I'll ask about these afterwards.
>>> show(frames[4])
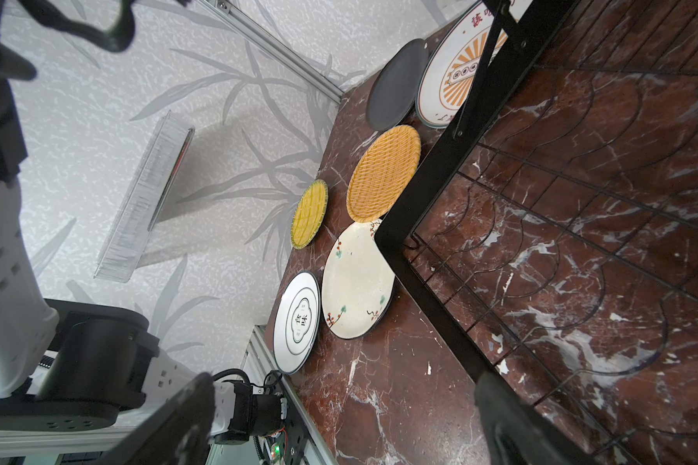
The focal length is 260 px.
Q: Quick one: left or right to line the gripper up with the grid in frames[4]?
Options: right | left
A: right
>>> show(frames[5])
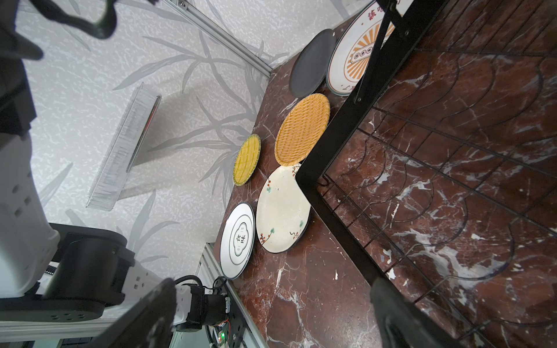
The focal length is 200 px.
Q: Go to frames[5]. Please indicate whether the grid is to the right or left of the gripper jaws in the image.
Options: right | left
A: right
